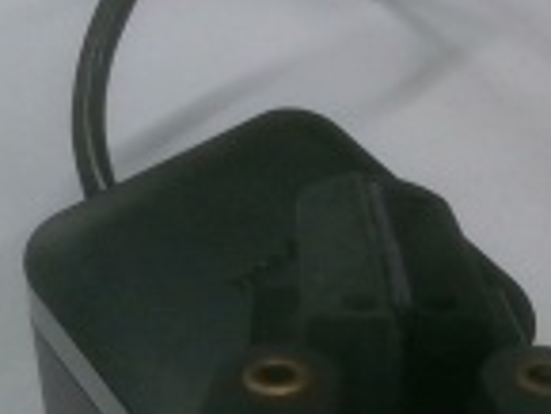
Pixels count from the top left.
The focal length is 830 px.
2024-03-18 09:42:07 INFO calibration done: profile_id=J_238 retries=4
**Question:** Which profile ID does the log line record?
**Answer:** The log line records the profile ID J_238.

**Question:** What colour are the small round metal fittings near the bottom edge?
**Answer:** Brass or gold

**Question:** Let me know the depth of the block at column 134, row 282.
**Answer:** about 11.5cm

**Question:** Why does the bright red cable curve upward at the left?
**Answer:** The cable curving upward at the left is dark grey or black, not bright red.

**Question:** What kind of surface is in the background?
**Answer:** A plain, pale grey or white surface

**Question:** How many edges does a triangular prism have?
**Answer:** A triangular prism has nine edges.

